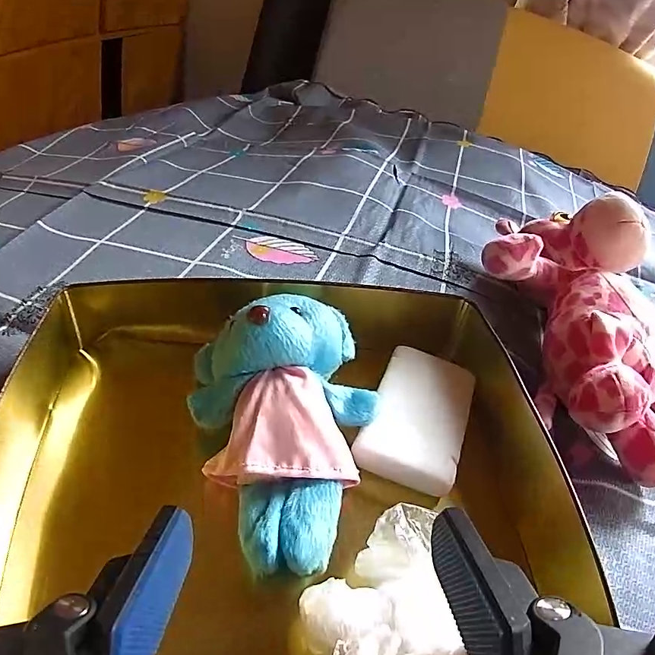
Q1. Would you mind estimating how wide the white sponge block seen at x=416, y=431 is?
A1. approximately 53 millimeters

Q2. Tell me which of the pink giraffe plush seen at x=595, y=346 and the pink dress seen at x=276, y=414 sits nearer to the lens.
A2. the pink dress

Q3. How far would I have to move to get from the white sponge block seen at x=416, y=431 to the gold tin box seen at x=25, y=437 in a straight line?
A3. approximately 217 millimeters

